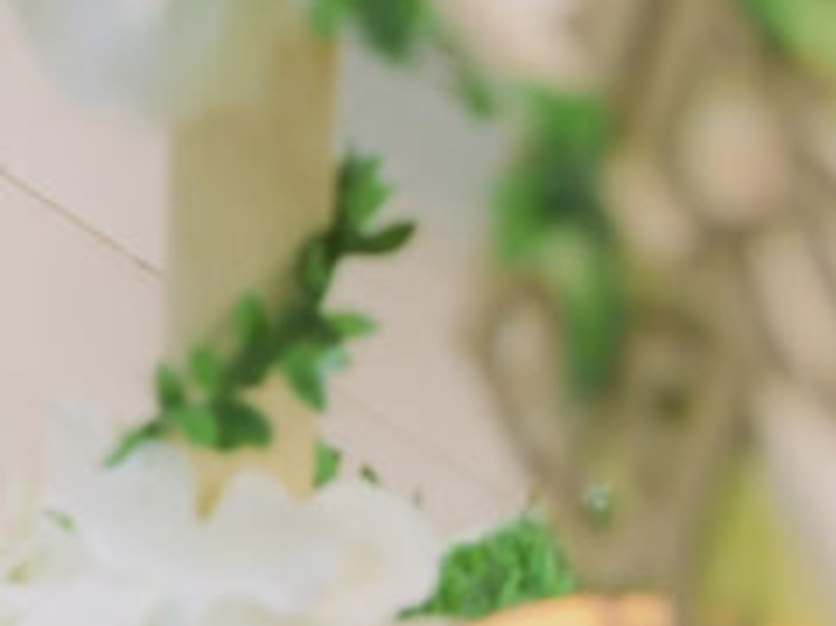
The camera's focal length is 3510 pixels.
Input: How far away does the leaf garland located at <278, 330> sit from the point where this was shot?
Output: 72 centimetres
